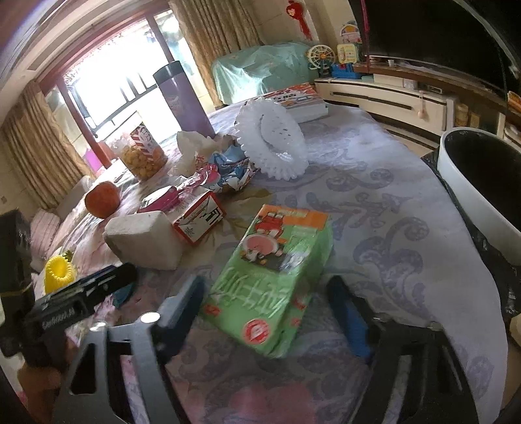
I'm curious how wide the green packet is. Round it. About 5 cm, judging by the image.
